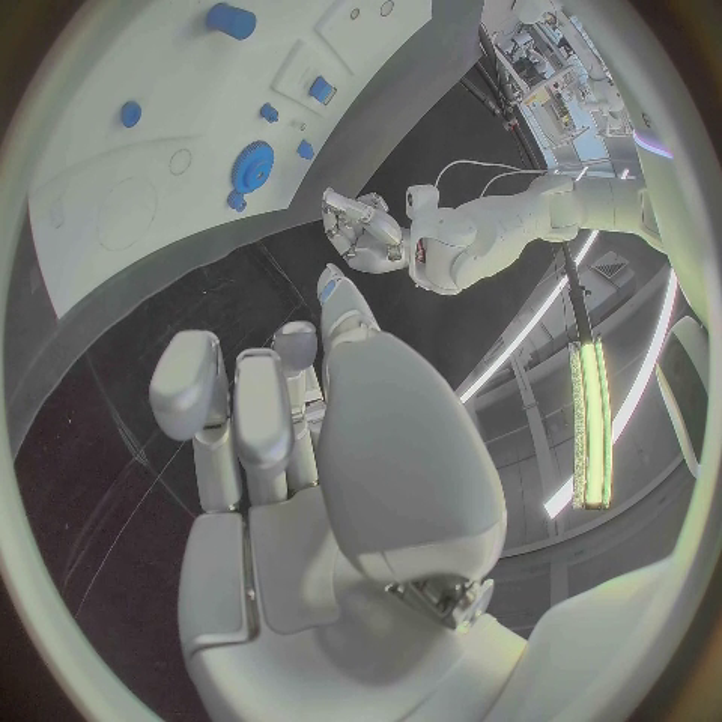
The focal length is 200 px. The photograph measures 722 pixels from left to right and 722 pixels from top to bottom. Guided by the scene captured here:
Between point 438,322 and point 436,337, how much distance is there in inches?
2.87

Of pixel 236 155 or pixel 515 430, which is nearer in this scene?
pixel 236 155

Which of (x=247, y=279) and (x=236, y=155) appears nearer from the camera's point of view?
(x=236, y=155)

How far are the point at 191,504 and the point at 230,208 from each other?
2.211ft

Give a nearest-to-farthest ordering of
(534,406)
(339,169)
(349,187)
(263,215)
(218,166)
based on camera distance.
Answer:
(218,166) → (263,215) → (339,169) → (349,187) → (534,406)

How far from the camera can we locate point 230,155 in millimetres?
158

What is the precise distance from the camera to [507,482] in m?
1.957

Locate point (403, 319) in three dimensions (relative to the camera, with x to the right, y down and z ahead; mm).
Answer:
(275, -181, 1099)

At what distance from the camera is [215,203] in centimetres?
19.4

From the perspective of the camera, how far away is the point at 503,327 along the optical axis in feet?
3.573

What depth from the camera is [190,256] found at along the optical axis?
0.216 meters

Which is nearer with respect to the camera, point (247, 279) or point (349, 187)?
point (349, 187)

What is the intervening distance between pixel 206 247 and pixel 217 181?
9.7 cm

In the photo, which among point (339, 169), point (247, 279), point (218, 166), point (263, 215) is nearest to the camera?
point (218, 166)

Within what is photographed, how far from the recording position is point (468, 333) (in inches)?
44.04

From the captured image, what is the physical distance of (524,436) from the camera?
2.001 metres

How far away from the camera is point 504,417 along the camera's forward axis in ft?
7.467

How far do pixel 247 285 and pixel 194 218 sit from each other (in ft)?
1.952

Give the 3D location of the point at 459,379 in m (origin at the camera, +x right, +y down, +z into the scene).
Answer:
(0.684, 0.102, 1.217)

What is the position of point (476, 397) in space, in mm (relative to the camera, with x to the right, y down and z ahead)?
(1865, 463, 2767)

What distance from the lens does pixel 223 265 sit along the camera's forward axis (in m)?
0.626

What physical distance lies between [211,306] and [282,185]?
522mm

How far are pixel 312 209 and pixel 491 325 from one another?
45.82 inches
